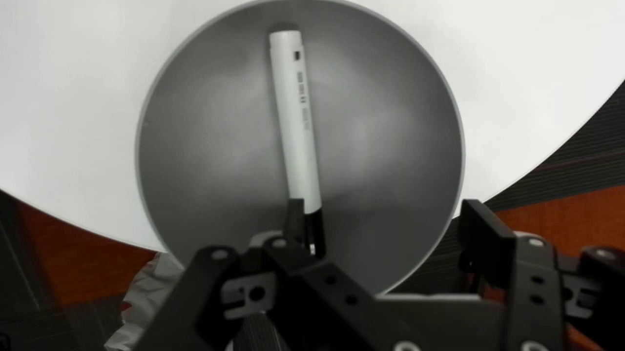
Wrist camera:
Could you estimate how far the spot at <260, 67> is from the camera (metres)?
Around 0.214 metres.
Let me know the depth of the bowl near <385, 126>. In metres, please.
I'd estimate 0.225 metres.
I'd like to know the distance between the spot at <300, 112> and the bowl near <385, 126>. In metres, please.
About 0.056 metres, straight-line.
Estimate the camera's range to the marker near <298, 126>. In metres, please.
0.210 metres or so.
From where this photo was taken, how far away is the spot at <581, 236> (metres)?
Estimated at 1.178 metres.
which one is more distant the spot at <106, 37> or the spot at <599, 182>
My answer is the spot at <599, 182>.
